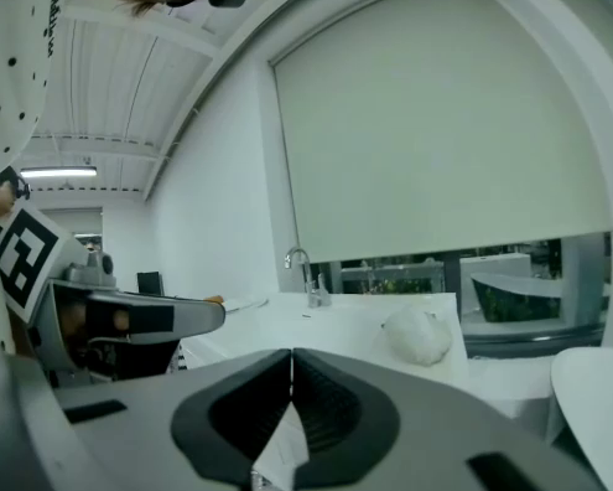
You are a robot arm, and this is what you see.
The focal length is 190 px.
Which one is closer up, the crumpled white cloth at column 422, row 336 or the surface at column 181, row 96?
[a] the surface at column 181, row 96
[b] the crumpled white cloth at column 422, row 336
b
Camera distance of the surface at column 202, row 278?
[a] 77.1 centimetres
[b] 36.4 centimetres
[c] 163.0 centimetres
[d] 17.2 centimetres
c
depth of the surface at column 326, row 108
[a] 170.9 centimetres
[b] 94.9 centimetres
b
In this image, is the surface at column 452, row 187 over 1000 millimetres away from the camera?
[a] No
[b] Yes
a
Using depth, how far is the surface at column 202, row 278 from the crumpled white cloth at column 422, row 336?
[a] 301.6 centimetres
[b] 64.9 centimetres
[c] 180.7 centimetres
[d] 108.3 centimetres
c
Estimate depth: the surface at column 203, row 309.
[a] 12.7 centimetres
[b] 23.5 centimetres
a
